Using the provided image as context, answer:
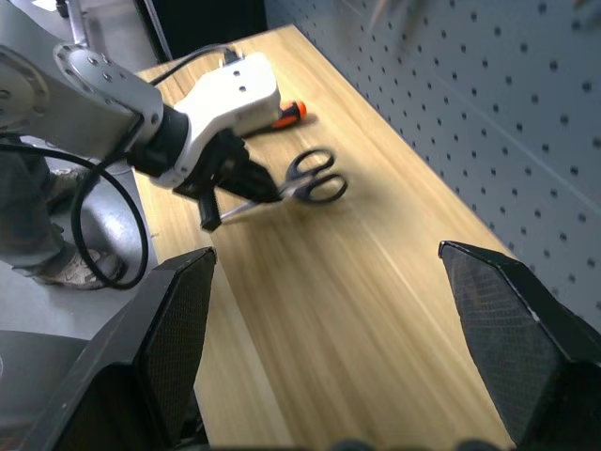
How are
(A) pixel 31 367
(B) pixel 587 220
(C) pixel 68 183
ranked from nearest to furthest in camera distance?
(B) pixel 587 220
(A) pixel 31 367
(C) pixel 68 183

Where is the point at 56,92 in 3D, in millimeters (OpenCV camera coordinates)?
(-136, -76, 209)

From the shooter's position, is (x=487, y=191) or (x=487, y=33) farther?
(x=487, y=191)

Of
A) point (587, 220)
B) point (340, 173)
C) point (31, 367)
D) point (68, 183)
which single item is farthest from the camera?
point (68, 183)

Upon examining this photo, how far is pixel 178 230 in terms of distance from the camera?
15.25 inches

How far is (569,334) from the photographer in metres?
0.063

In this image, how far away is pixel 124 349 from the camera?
61 millimetres

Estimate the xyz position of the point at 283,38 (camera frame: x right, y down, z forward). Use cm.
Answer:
(-1.8, -29.2, 57.5)

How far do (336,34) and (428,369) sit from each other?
40.8cm

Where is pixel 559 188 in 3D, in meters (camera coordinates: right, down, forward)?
(0.188, -0.026, 0.259)

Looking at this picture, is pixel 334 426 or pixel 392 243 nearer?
pixel 334 426

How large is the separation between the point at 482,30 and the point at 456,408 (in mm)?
278

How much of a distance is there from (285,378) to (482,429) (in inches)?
5.87

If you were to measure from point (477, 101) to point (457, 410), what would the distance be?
9.47 inches

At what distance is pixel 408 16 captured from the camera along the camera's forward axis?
32.8cm

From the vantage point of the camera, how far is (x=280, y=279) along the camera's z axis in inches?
13.59

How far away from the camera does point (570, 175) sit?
9.76 inches

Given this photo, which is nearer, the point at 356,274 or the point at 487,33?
the point at 487,33

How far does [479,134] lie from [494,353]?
27.8cm

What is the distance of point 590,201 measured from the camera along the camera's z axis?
9.55 inches

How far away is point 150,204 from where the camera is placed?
0.410m

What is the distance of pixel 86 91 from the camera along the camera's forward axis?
0.219 metres

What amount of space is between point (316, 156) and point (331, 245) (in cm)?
12.0
